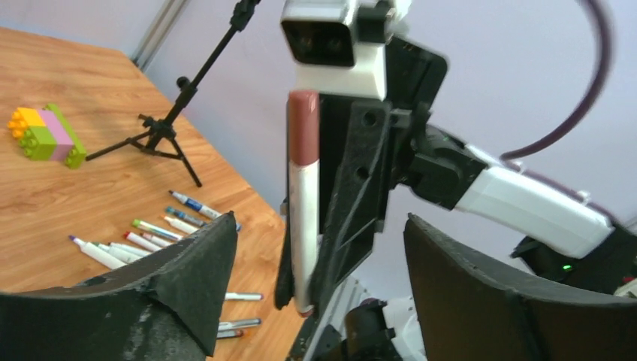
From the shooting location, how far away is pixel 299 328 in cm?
53.8

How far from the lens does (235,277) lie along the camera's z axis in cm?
51.5

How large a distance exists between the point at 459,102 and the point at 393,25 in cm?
52.6

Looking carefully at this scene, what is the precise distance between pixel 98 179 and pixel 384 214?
43.1 centimetres

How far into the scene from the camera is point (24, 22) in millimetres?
558

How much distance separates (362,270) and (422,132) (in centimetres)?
56.6

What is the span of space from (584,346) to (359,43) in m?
0.180

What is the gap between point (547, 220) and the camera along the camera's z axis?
340 millimetres

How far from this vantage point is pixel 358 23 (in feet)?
0.586

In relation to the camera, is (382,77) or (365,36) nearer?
(365,36)

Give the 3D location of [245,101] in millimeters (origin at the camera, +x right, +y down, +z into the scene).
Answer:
(-188, -196, 771)

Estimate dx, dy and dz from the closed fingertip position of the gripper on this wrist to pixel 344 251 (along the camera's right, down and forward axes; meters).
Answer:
(0.013, 0.023, 0.046)

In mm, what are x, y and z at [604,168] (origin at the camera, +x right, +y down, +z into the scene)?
(539, -30, 618)

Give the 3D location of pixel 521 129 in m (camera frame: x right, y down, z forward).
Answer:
(0.391, -0.107, 0.639)

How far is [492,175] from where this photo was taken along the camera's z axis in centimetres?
30.7

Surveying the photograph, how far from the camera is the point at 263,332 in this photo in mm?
478

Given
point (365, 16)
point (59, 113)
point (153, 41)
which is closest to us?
point (365, 16)

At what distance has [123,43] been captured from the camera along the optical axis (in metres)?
0.745

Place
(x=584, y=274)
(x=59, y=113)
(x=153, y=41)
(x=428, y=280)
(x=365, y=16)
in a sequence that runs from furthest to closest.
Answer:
(x=153, y=41) → (x=59, y=113) → (x=584, y=274) → (x=365, y=16) → (x=428, y=280)

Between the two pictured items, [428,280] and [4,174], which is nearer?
[428,280]

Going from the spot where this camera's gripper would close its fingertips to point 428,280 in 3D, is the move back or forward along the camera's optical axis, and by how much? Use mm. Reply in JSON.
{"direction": "back", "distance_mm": 36}

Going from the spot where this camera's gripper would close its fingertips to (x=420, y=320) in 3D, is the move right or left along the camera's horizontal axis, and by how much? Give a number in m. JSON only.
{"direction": "right", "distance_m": 0.038}

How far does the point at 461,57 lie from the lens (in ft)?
2.103

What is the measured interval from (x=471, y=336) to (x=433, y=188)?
21.9cm

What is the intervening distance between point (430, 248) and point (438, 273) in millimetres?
10

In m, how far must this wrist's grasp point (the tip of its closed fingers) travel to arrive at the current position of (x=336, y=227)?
0.030

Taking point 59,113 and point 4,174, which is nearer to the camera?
point 4,174
